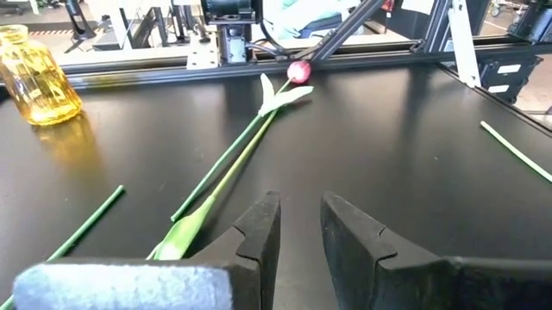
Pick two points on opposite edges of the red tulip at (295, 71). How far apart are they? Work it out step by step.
Actual size ≈ 3.7 cm
Opposite edges: (287, 71), (310, 71)
Size in the image = 310 - 287 = 23 px
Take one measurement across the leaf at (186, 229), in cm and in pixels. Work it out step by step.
Actual size ≈ 1.8 cm
Opposite edges: (176, 222), (195, 236)
Size in the image = sqrt((195 - 176)^2 + (236 - 222)^2) = 24 px
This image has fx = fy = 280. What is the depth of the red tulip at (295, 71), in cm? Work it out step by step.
Depth = focal length * actual size / size in the image = 280 * 3.7 / 23 = 45.0 cm
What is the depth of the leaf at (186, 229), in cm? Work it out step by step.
Depth = focal length * actual size / size in the image = 280 * 1.8 / 24 = 21.0 cm
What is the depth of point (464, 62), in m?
0.454
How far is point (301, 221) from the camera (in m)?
0.240
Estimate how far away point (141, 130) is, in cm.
34.6
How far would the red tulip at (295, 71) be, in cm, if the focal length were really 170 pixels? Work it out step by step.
Depth = focal length * actual size / size in the image = 170 * 3.7 / 23 = 27.3 cm
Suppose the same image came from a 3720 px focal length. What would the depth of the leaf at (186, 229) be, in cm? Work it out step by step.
Depth = focal length * actual size / size in the image = 3720 * 1.8 / 24 = 279.0 cm
